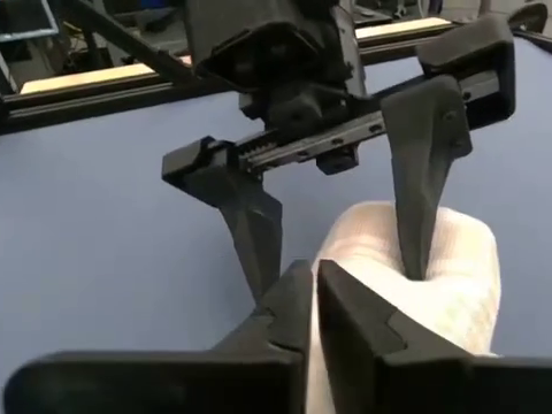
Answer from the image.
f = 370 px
As seen in the photo, which lies farther from the camera: point (41, 163) or point (10, 245)? Tell me briefly.
Answer:
That's point (41, 163).
As seen in the photo, which lies farther from the camera: point (362, 147) or point (245, 189)? Tell me briefly.
Answer:
That's point (362, 147).
As seen in the photo, which lies farther from the camera: point (374, 165) or point (467, 66)? Tell me briefly.
Answer:
That's point (374, 165).
Distance from camera to point (225, 306): does it exceed 50 cm?
Answer:
No.
distance from point (41, 163) to point (10, 245) in cm? Tell me briefly.
Answer:
Roughly 11.7 cm.
